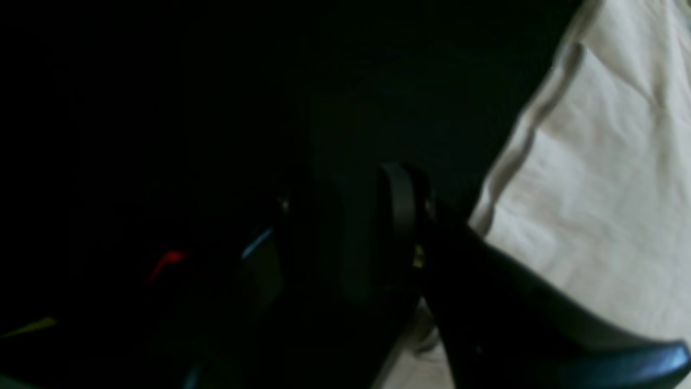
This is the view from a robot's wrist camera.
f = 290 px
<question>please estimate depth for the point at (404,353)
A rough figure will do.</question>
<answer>15 cm.</answer>
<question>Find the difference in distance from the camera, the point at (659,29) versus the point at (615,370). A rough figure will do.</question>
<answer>13 cm.</answer>
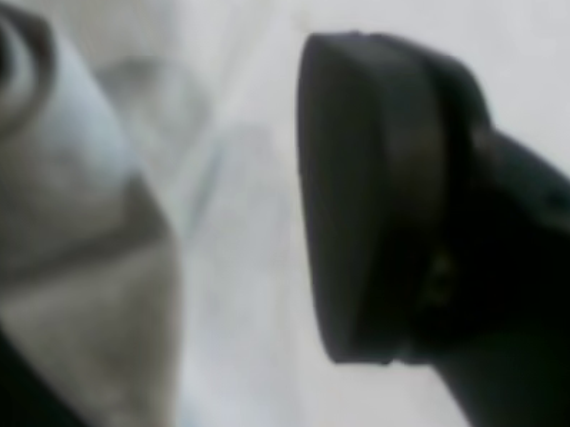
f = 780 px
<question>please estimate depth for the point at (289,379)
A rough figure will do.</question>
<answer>15 cm.</answer>
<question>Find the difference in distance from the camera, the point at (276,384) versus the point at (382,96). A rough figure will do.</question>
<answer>6 cm.</answer>
